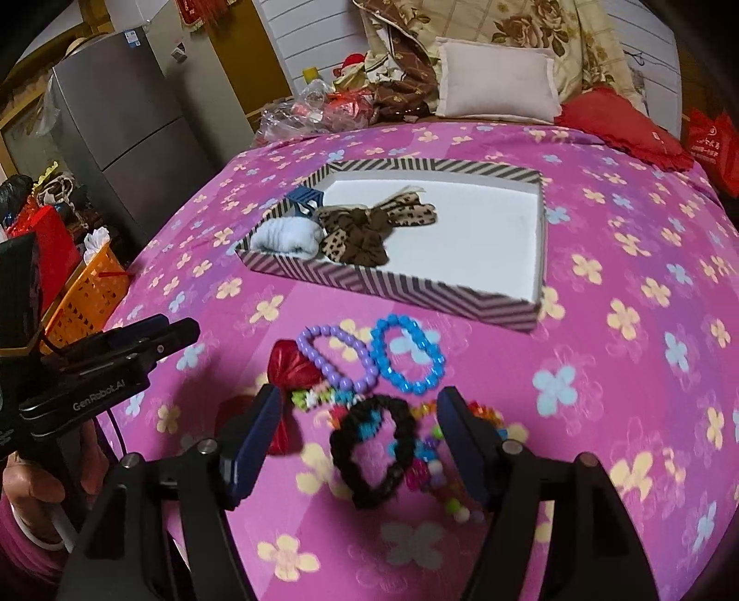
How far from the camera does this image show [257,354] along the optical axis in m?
0.256

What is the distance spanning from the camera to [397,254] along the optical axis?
11.19 inches

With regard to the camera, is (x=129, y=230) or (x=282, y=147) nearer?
(x=282, y=147)

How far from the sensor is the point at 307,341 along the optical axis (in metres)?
0.227

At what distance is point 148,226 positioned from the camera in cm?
101.5

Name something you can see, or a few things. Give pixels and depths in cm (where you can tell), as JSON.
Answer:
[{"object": "leopard-print bow", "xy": [369, 227], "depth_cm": 28.8}, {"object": "grey fridge", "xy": [120, 138]}, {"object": "striped tray", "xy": [396, 291], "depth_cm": 23.1}, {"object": "light blue scrunchie", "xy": [287, 241], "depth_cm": 30.3}, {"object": "orange basket", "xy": [87, 296]}, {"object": "red bow", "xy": [290, 364], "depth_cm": 22.3}]

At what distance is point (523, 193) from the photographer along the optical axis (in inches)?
11.63

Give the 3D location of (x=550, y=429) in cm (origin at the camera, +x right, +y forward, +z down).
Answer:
(12.7, 14.3, 7.4)

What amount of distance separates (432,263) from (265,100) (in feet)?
4.641

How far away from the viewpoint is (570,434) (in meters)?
0.135

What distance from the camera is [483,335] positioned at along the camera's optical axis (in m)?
0.202

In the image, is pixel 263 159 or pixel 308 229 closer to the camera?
pixel 308 229

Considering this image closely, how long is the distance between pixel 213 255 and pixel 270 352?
10.46 inches

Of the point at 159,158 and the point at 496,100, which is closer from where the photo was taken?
the point at 496,100

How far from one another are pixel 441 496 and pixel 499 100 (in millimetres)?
940

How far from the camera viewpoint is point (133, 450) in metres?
0.220

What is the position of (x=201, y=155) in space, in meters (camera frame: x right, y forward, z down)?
(-0.843, 1.180, -0.874)

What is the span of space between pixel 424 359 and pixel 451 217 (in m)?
0.184
